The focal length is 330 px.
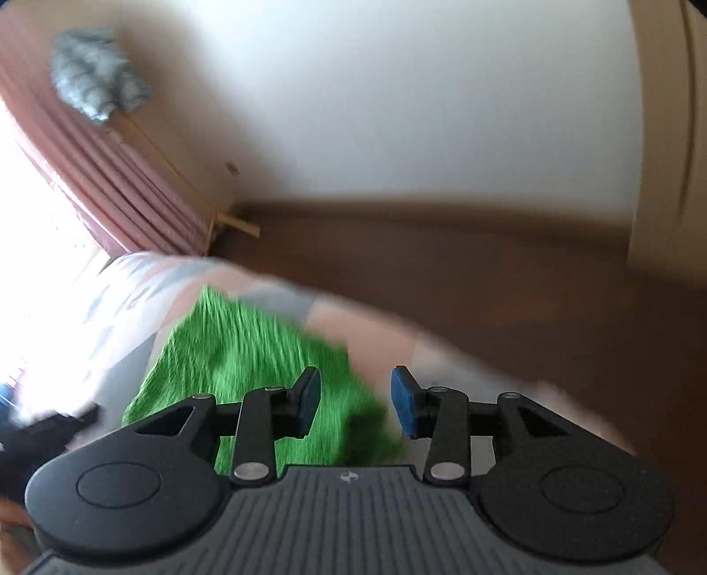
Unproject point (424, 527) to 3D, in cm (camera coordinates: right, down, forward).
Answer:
(1.2, 3.7, 4.5)

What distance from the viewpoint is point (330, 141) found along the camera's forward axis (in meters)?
1.15

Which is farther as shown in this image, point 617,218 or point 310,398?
point 617,218

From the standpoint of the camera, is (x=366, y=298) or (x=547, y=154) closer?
(x=547, y=154)

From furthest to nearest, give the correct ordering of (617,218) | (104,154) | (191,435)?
(104,154) > (617,218) > (191,435)

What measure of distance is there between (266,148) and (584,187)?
128.8 centimetres

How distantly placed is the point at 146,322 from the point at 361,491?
1.491 feet

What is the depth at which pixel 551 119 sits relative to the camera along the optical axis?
64.8 centimetres

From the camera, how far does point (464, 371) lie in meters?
0.21

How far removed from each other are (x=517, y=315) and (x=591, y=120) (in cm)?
57.2

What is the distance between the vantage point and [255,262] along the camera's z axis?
159.2cm

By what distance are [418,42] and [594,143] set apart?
0.54m

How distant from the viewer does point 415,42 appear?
0.67 metres

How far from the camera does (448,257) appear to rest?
105.6cm

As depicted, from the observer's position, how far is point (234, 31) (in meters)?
0.82

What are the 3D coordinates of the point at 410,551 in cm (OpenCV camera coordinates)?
(0.9, 3.8, 4.0)

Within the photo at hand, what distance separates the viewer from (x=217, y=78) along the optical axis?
1050mm

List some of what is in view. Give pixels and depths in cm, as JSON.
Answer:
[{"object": "sweater", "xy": [230, 354], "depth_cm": 27.8}, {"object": "curtain", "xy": [111, 190], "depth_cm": 126.7}]
